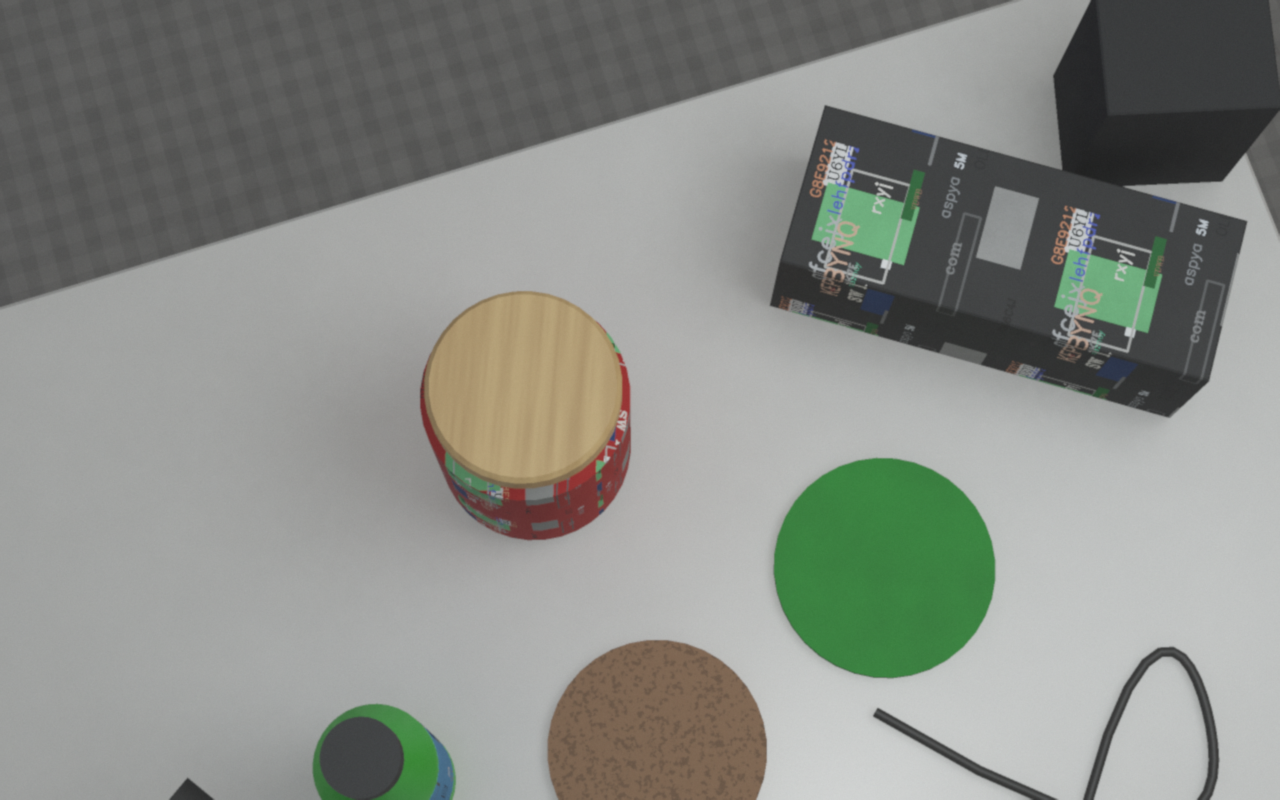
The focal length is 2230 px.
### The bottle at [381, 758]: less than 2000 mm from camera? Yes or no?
yes

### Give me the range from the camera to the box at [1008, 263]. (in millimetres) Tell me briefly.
947 mm or so.

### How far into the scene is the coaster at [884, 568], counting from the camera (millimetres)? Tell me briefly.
Estimated at 986 mm.

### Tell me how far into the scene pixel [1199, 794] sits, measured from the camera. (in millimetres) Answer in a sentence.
I'd say 969 mm.

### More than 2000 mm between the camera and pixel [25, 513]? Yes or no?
no

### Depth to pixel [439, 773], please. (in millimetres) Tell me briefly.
Approximately 886 mm.

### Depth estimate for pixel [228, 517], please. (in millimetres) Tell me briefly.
About 995 mm.

